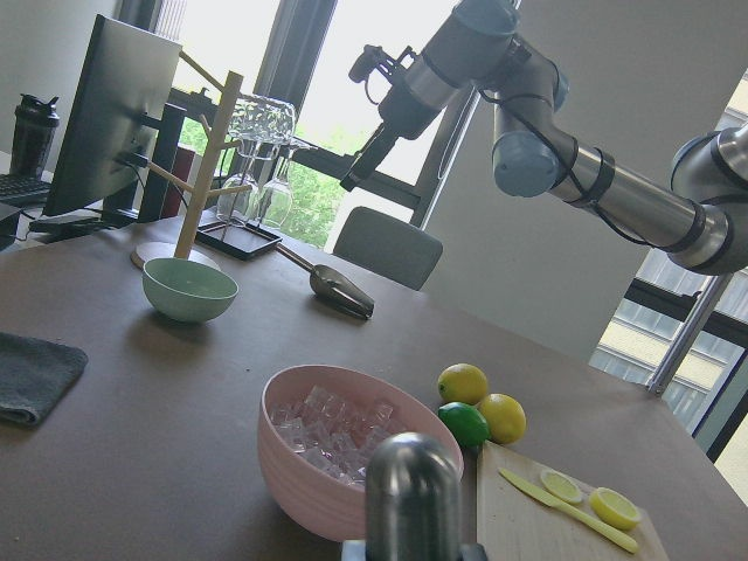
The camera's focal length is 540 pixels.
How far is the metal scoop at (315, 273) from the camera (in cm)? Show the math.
Real size ≈ 24.0 cm
Edges: (277, 243), (369, 316)
Apparent size = √((369 − 277)² + (316 − 243)²) = 117 px
Depth = focal length × real size ÷ apparent size = 540 × 24.0 ÷ 117 = 110.8 cm
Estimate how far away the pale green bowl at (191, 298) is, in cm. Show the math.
Real size ≈ 11.7 cm
Edges: (143, 280), (230, 302)
Apparent size = √((230 − 143)² + (302 − 280)²) = 90 px
Depth = focal length × real size ÷ apparent size = 540 × 11.7 ÷ 90 = 70.2 cm
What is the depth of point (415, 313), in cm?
120.2
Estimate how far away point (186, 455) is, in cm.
52.1
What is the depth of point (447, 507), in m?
0.136
